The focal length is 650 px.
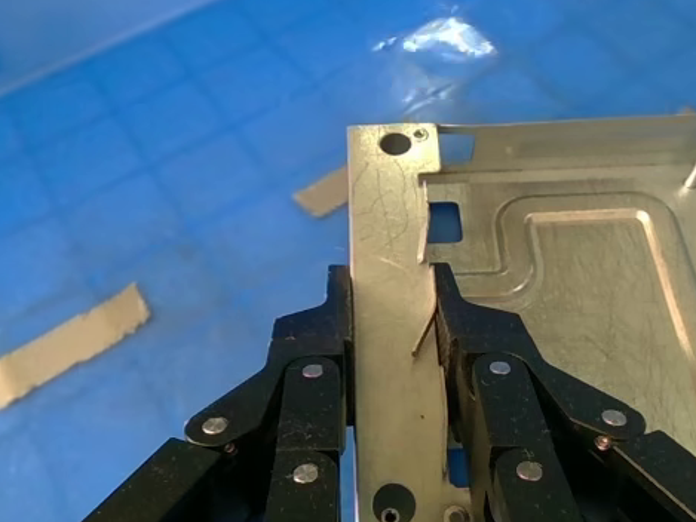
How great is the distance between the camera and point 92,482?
0.807 feet

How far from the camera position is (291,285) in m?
0.285

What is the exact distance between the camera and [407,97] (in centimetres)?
34.7

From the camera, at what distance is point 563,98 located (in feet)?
1.126

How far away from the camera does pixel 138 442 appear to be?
253 mm
